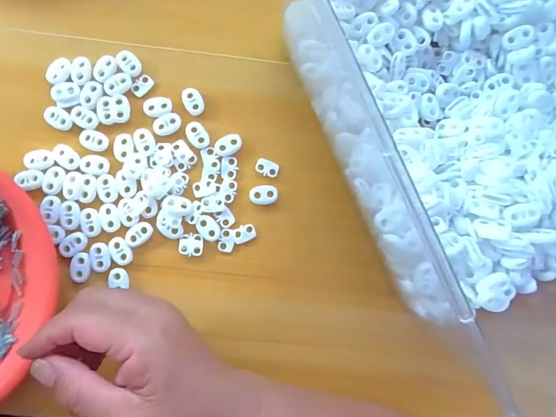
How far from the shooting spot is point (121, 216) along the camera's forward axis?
28.2 centimetres

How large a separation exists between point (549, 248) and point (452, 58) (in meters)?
0.159

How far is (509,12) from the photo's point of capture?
11.52 inches

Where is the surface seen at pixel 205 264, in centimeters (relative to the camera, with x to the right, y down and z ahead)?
(-5.9, 4.4, 29.7)

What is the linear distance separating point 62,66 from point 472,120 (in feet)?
1.061

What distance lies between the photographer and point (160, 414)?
0.631 ft

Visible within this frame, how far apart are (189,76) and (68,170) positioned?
0.122m

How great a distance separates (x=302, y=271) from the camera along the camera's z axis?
0.974ft

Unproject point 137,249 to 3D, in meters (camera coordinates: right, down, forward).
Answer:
(-0.111, 0.032, 0.288)

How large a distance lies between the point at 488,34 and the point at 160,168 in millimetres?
280

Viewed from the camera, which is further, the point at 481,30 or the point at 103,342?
the point at 481,30

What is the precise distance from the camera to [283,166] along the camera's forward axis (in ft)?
0.983

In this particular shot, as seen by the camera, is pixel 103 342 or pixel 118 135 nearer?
pixel 103 342

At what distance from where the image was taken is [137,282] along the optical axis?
288 millimetres

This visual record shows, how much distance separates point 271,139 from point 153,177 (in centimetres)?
9.8

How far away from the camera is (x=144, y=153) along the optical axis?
285 millimetres

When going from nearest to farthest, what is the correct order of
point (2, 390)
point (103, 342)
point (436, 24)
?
point (103, 342) < point (2, 390) < point (436, 24)

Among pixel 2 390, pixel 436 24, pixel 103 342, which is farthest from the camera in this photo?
pixel 436 24

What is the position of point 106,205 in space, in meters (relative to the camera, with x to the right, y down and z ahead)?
(-0.134, -0.003, 0.281)

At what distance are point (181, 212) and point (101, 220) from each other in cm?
6.2

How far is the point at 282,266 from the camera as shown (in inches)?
11.78

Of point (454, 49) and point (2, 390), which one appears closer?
point (2, 390)

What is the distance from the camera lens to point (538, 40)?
299mm
